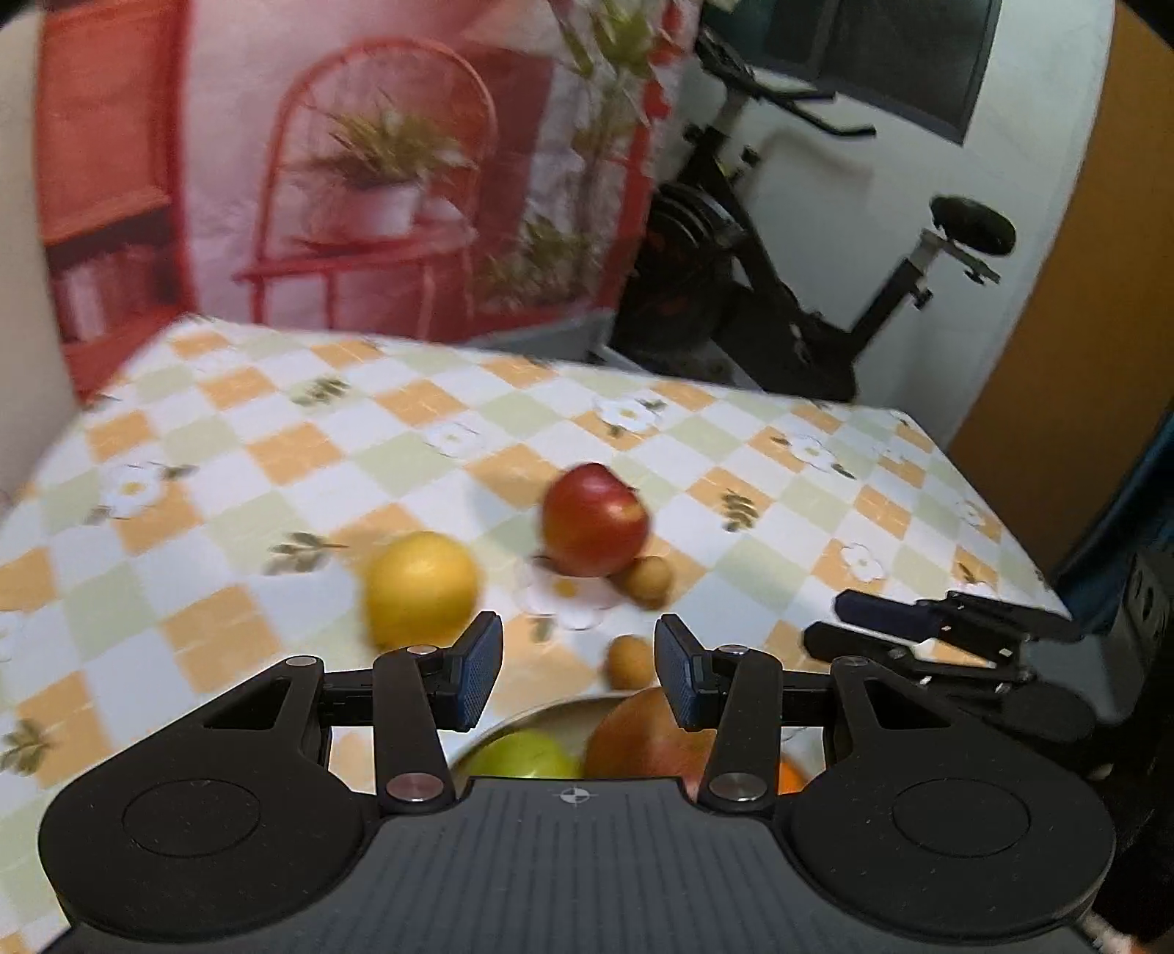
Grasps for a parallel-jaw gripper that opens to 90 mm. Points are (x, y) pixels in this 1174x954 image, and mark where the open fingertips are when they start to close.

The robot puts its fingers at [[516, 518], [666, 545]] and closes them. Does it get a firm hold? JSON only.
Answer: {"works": true}

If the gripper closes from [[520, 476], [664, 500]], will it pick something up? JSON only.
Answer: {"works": false, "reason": "slips"}

